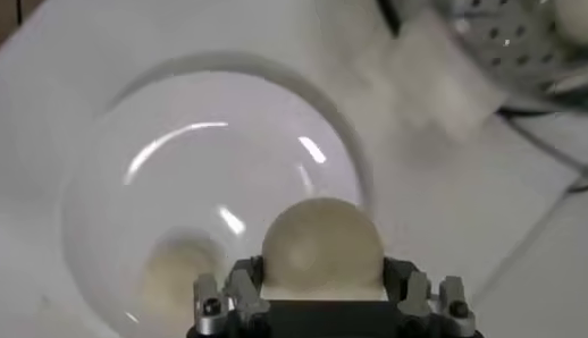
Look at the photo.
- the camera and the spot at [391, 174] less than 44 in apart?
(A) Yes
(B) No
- (A)
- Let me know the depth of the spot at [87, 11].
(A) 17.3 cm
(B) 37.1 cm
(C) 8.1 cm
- (B)
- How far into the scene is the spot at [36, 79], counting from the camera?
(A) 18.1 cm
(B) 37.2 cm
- (B)
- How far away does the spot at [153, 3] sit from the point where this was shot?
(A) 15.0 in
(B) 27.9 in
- (A)
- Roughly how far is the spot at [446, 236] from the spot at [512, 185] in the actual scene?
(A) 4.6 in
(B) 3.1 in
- (A)
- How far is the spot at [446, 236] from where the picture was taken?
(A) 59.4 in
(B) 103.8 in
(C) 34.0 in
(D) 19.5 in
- (D)
